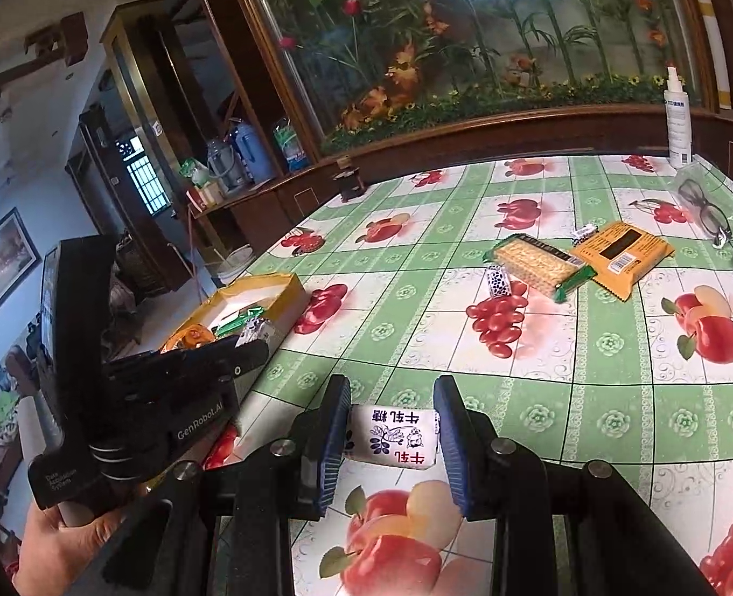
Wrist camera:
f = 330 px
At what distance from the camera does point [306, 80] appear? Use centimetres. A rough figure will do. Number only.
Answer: 133
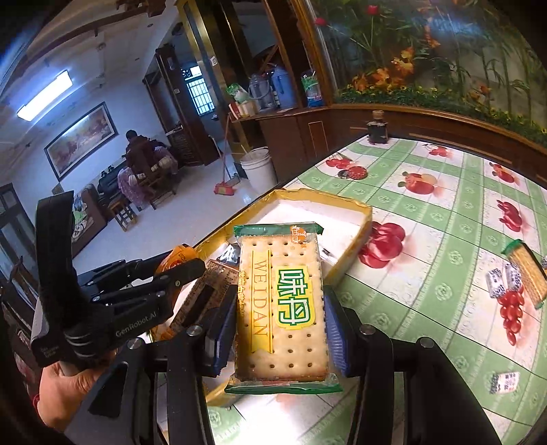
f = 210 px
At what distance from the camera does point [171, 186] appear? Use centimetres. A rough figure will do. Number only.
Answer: 302
